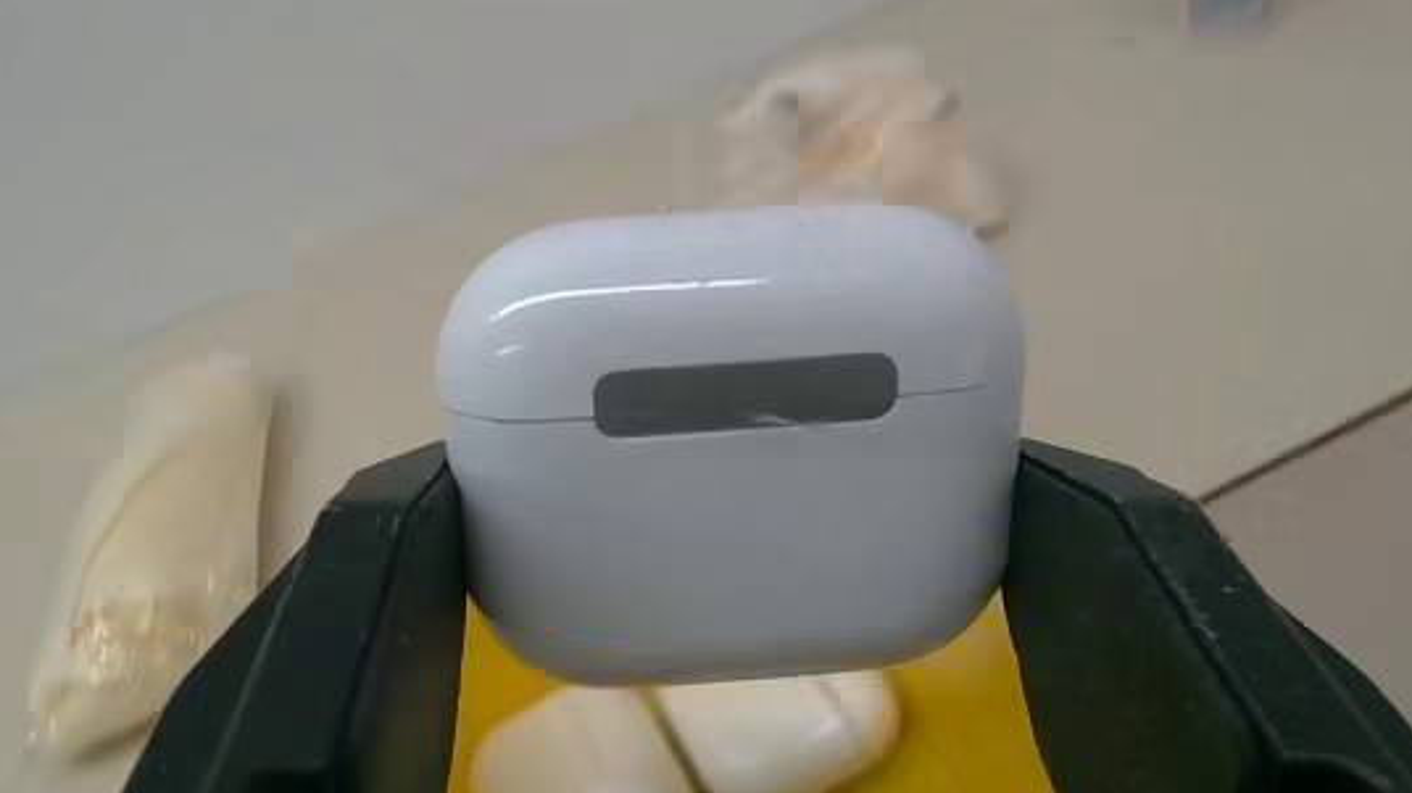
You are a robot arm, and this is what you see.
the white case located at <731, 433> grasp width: 4.7cm.
